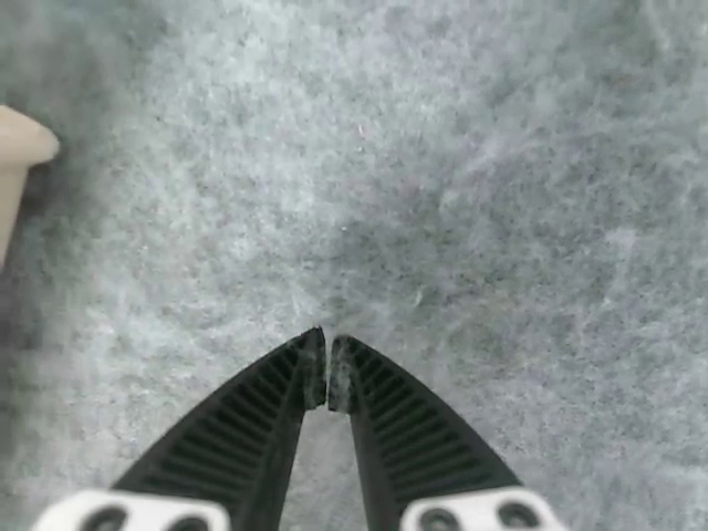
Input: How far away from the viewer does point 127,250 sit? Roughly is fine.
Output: 13 cm.
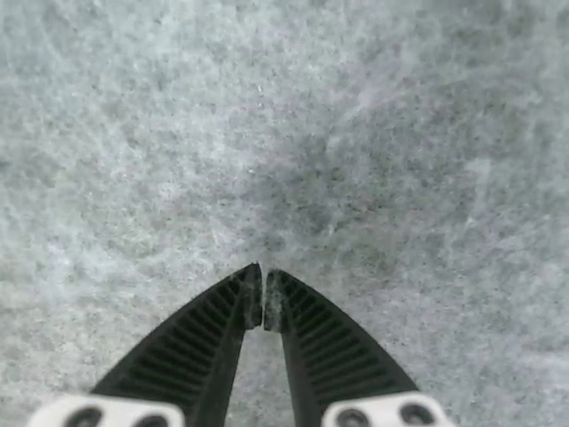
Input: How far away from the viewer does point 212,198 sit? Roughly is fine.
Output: 12 cm.
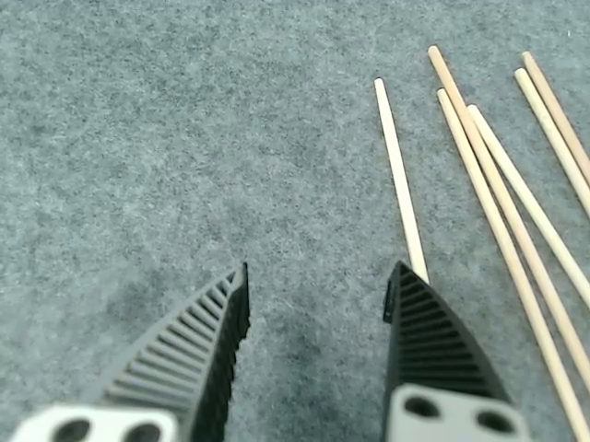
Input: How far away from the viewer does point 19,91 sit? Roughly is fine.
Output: 18 cm.
